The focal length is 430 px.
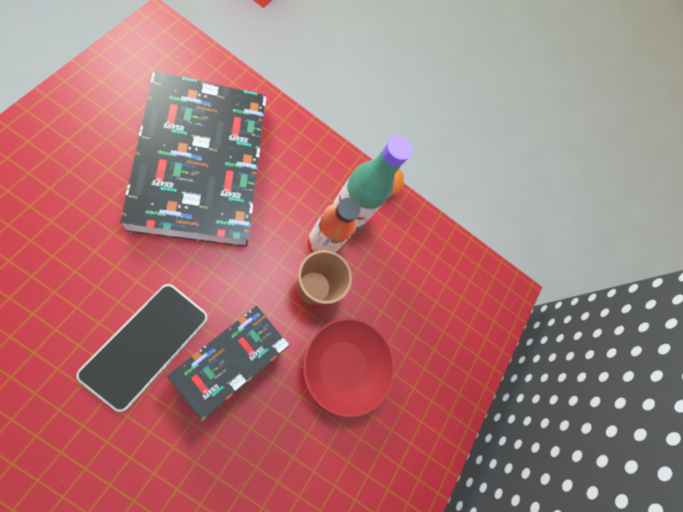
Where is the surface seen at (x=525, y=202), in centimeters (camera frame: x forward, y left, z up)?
(191.7, -82.4, 23.7)

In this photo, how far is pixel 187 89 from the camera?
0.655 meters

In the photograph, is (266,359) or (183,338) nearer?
(266,359)

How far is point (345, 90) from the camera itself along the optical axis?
1.820 metres

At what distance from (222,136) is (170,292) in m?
0.245

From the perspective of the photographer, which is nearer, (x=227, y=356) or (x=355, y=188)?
(x=227, y=356)

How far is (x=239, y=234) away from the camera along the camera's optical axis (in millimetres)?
615

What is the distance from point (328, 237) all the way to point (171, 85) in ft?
1.115

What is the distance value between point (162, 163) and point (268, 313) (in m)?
0.263

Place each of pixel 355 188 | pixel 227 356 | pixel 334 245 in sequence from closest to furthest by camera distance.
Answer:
pixel 227 356 → pixel 355 188 → pixel 334 245

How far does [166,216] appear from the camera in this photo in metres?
0.594

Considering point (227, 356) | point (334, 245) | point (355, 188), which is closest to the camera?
point (227, 356)

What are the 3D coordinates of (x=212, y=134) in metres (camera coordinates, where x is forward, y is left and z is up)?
(0.646, 0.194, 0.184)

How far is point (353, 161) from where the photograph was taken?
74.1 centimetres

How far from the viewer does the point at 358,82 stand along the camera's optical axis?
6.069 ft

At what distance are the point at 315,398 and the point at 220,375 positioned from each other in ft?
0.443

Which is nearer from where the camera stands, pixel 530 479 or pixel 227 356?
pixel 227 356

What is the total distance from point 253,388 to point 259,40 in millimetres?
1608

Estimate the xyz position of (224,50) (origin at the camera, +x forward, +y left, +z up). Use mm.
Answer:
(732, 200, 352)

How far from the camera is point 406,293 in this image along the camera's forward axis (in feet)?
2.295

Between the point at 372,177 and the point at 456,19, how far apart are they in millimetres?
1988

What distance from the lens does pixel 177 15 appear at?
72.6 centimetres

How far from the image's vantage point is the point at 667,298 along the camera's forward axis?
22.79 inches
